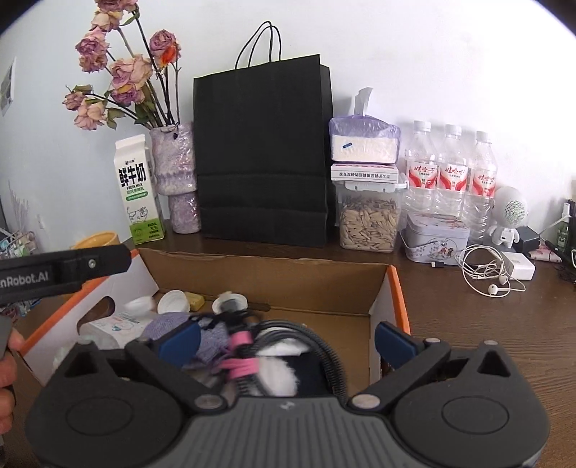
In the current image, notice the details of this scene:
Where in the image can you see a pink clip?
(239, 363)

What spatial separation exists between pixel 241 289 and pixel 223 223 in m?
0.23

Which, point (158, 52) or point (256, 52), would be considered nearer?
point (158, 52)

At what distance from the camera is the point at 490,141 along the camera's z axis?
348 mm

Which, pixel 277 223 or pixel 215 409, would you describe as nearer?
pixel 215 409

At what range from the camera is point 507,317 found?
0.851 feet

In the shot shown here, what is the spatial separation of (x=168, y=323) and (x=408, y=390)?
0.698 feet

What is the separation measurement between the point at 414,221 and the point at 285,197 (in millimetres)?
218

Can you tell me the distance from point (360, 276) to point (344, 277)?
0.02m

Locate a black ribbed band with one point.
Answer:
(324, 346)

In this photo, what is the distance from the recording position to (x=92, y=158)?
27.08 inches

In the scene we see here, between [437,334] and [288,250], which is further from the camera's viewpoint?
[288,250]

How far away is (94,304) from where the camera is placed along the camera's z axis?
24.9 cm

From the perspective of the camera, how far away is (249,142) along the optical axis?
42.3cm

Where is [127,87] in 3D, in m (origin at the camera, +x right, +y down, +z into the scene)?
(-0.282, -0.301, 0.331)

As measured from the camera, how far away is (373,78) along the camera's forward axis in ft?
1.30

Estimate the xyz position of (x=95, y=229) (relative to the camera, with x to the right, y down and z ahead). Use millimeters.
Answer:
(-750, -119, 841)

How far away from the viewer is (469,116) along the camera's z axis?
0.36 meters

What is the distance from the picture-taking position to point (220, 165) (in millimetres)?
459
